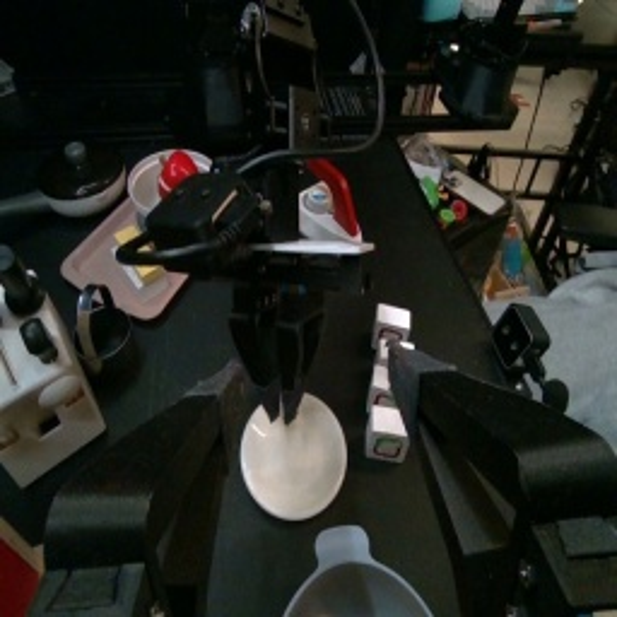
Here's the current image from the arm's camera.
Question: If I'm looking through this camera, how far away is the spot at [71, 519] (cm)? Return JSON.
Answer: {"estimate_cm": 6.9}

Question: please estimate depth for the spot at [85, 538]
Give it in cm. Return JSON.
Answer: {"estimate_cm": 6.8}

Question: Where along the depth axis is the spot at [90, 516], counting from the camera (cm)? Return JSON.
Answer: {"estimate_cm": 6.9}

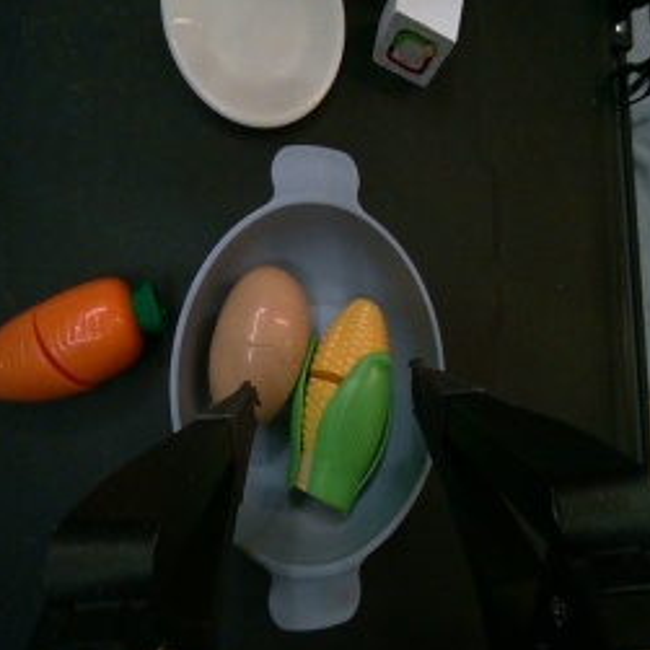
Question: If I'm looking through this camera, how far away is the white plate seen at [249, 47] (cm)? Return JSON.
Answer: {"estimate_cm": 25.3}

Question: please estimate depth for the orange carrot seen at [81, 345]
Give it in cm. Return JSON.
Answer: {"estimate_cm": 18.7}

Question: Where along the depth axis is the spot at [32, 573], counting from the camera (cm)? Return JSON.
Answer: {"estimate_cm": 20.9}

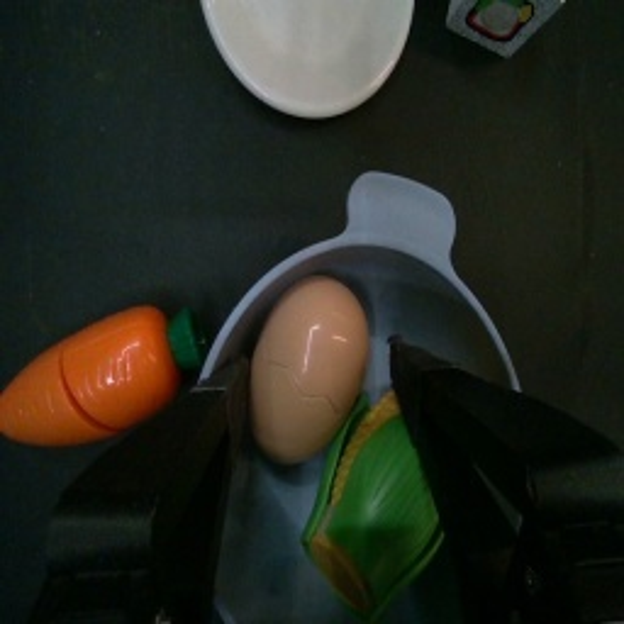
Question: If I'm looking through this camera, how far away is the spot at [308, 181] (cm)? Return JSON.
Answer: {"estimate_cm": 19.3}

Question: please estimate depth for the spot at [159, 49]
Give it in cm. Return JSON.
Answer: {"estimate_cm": 18.0}

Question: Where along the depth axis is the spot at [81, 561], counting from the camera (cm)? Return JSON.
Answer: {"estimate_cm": 6.8}

